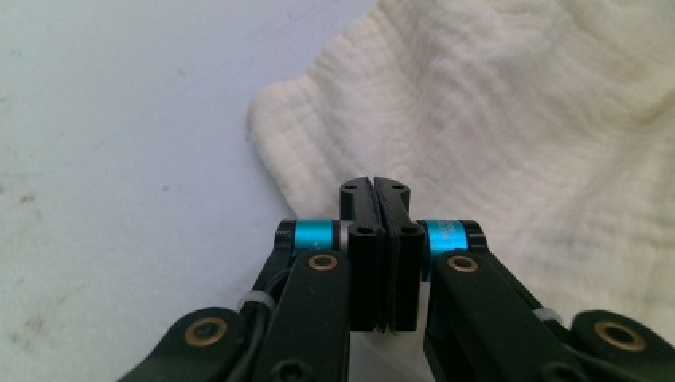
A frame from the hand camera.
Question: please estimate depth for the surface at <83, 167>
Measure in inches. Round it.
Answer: Estimated at 6 in.

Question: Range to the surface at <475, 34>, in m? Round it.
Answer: 0.14 m, roughly.

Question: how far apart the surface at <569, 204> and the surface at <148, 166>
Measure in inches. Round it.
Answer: I get 6 in.

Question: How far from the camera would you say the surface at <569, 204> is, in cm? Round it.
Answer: That's 11 cm.

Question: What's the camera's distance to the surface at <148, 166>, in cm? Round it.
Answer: Looks like 15 cm.

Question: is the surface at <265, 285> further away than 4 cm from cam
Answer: Yes

